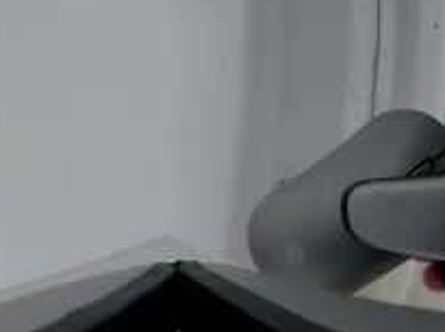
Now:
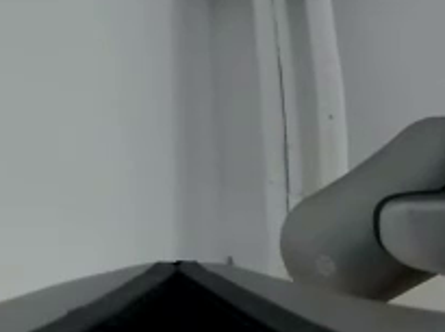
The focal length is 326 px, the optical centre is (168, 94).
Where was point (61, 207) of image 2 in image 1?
[116, 90]
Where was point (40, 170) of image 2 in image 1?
[93, 38]
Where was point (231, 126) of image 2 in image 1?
[302, 33]
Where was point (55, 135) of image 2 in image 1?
out of view
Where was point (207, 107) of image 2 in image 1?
[278, 6]
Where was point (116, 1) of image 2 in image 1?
out of view
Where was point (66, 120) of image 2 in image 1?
out of view
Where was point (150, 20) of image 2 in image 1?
out of view
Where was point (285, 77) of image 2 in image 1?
out of view
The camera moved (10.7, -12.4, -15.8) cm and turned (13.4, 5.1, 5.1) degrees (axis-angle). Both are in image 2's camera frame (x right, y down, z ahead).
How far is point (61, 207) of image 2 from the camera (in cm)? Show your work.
Match in image 1: (116, 90)
Lens distortion: too large to triangulate
Depth by eye: about 71.3 cm
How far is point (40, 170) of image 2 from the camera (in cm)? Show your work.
Match in image 1: (93, 38)
Lens distortion: too large to triangulate
Depth by eye: about 68.6 cm
